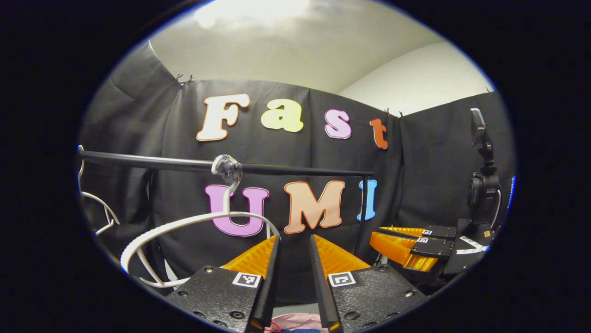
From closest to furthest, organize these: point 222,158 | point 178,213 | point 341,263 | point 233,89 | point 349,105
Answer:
point 341,263 → point 222,158 → point 178,213 → point 233,89 → point 349,105

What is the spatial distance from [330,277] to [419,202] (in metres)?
1.062

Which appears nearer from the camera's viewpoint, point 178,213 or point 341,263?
point 341,263

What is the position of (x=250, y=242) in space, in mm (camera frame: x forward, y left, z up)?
(610, 216, -399)

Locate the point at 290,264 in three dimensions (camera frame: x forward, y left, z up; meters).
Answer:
(0.631, 0.022, -0.571)

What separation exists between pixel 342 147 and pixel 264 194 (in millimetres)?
519

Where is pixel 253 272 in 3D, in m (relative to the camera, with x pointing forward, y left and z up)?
(0.078, 0.030, -0.083)

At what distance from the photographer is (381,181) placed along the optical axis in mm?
838

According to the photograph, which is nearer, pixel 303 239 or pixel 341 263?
pixel 341 263

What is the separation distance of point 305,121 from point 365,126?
0.441 m

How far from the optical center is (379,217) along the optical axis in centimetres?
74.2

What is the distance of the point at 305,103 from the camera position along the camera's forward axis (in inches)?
32.10

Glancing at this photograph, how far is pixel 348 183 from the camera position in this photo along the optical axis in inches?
30.82

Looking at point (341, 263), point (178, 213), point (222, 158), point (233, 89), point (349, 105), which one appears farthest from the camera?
point (349, 105)

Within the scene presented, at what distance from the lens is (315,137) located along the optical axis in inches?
30.52

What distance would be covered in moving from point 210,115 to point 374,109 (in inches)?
45.76

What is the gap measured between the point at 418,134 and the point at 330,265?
1.306m

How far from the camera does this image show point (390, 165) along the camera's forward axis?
895 mm

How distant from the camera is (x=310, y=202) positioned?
26.97 inches

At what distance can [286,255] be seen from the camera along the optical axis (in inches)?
24.95

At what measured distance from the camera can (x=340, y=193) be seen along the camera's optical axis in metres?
0.737

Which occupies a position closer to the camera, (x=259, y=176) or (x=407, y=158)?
(x=259, y=176)

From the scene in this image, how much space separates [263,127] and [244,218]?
1.712 feet
